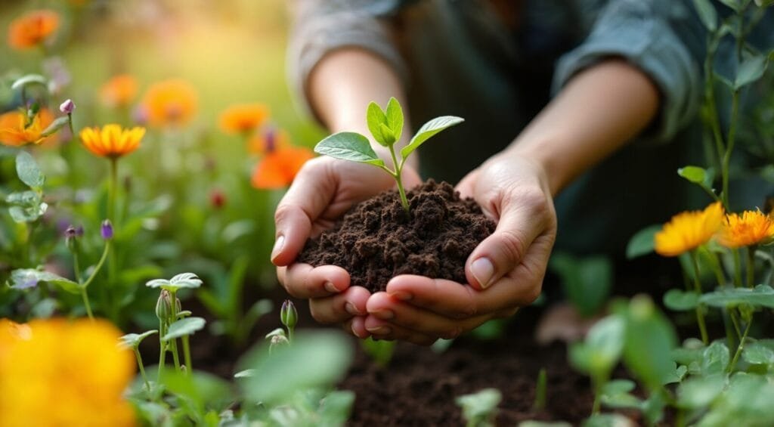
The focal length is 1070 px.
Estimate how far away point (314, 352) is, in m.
0.41
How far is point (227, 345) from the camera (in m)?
0.82
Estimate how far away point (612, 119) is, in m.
0.74
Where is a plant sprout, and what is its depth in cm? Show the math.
Pixel: (385, 137)
Opposite edges: (316, 152), (462, 121)
Size in the image = sqrt((462 - 316)**2 + (152 - 121)**2) = 149 px
True size ~ 8.0 cm
Depth = focal length * true size / size in the image = 1070 * 8.0 / 149 = 57.4 cm
